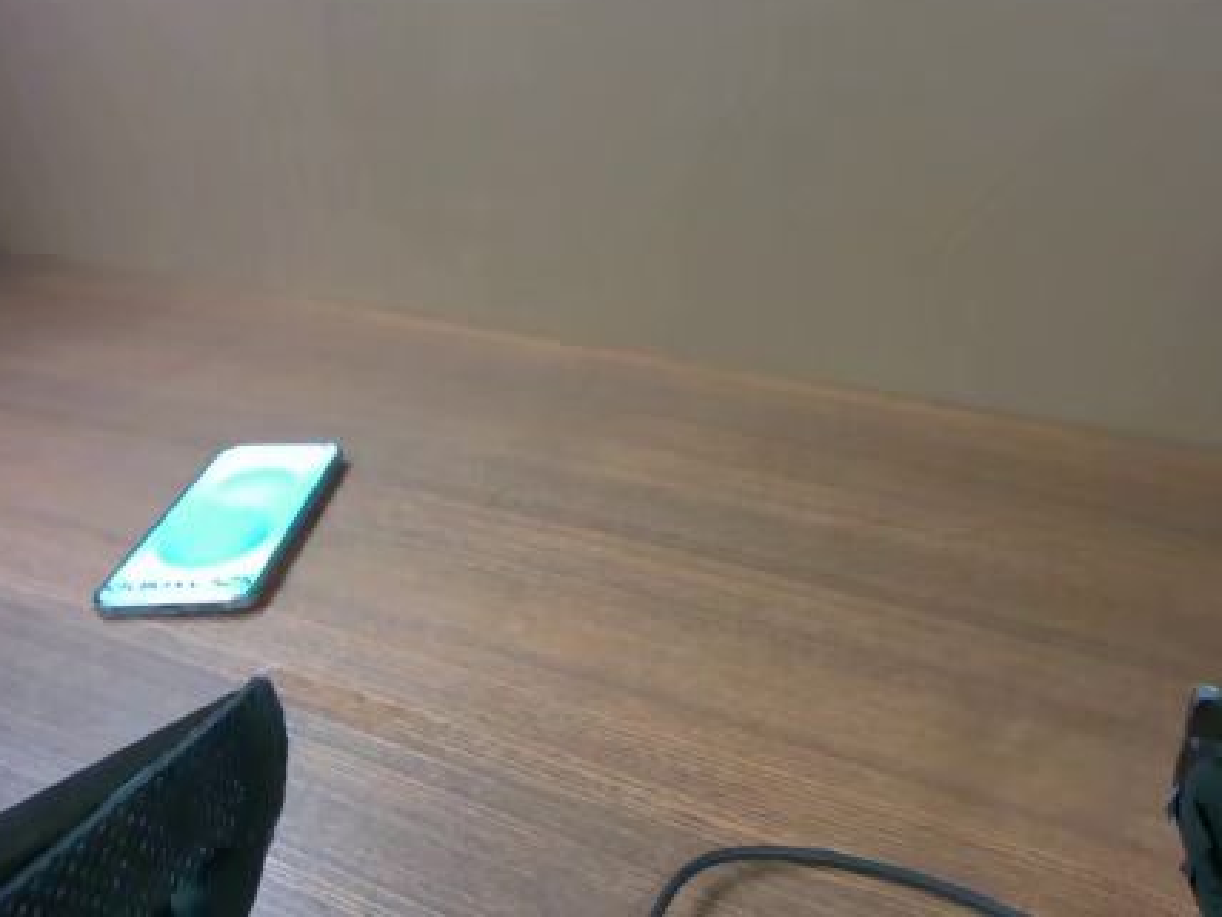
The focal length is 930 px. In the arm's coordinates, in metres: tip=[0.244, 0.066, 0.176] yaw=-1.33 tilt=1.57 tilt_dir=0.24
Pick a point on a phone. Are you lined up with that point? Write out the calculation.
Phone: at (206, 564)
Going straight down, the gripper lands: below the picture
Gap right in the picture ≈ -0.237 m
Gap up in the picture ≈ 0.280 m
Picture right, in the arm's axes = (cos(yaw), sin(yaw)) = (cos(-1.33), sin(-1.33)) = (0.238, -0.971)
Picture up, in the arm's axes = (-sin(yaw), cos(yaw)) = (0.971, 0.238)
Move = gap right · picture right + gap up · picture up = -0.237 · (0.238, -0.971) + 0.280 · (0.971, 0.238) = (0.215, 0.297) m
Target = tip + move = (0.244, 0.066) + (0.215, 0.297) = (0.459, 0.363) m
Distance to move = √(0.215² + 0.297²) = 0.367 m
Lined up (within 0.02 m)? 0.367 ≥ 0.02, so no
